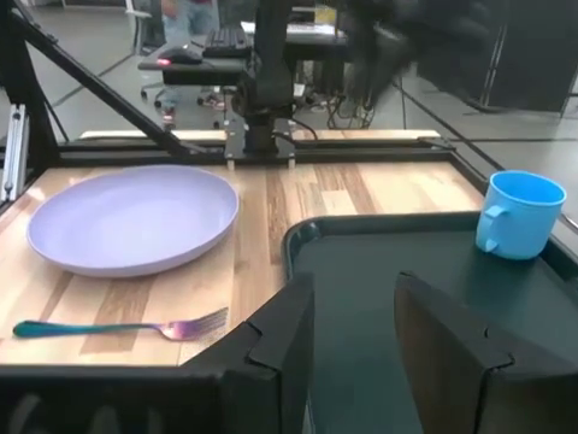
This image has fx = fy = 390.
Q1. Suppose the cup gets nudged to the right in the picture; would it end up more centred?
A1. no

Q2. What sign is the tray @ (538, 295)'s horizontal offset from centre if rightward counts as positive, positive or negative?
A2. positive

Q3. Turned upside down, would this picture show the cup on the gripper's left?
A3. yes

